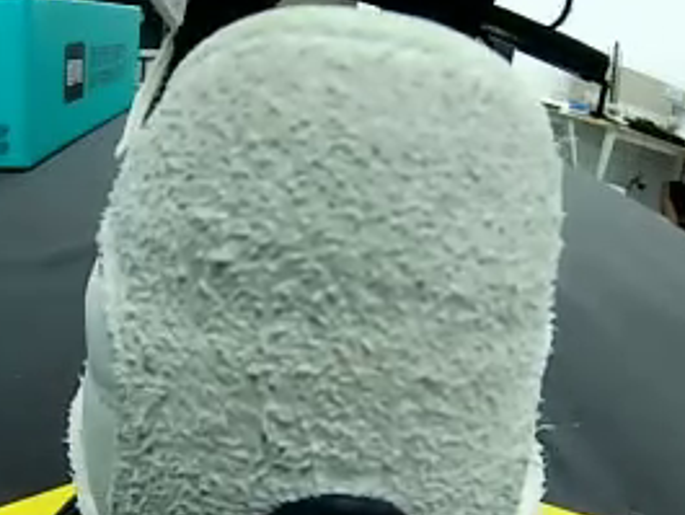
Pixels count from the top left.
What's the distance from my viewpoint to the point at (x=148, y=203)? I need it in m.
Depth: 0.060 m.
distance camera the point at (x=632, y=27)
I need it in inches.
Roughly 122.2 in from the viewpoint.
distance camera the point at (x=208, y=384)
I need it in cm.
6.0 cm.
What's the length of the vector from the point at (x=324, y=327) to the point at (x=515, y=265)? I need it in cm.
About 2.4 cm, straight-line.
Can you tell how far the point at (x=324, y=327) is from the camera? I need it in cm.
Roughly 6.0 cm.
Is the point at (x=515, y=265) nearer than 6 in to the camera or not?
yes
